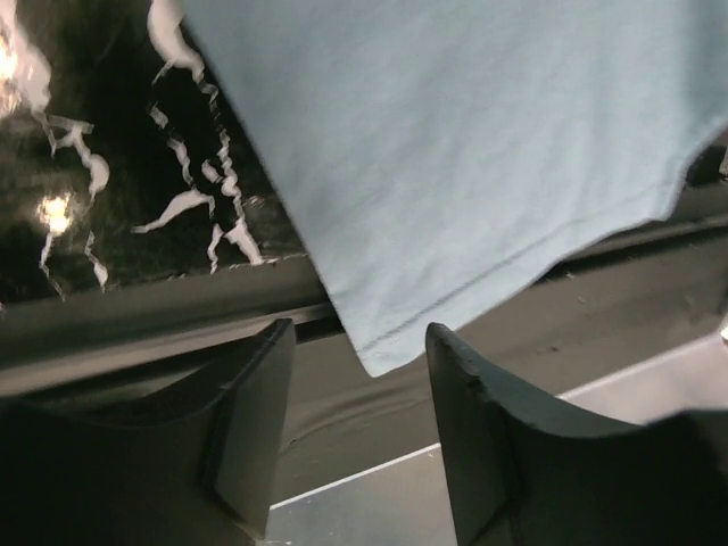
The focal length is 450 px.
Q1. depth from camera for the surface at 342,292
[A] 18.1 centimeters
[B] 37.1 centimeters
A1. A

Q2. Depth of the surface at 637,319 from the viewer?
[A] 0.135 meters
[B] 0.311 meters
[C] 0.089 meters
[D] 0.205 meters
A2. B

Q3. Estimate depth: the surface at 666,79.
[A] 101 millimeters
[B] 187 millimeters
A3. B

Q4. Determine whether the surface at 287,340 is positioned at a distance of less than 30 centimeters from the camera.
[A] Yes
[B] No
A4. A

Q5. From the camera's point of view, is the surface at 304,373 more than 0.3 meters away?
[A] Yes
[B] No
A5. B

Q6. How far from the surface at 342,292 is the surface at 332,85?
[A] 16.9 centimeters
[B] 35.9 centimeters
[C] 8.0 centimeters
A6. C

